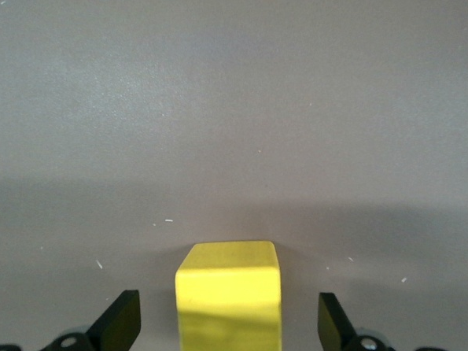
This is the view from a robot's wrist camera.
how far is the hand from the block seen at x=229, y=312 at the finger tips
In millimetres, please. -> 18 mm.
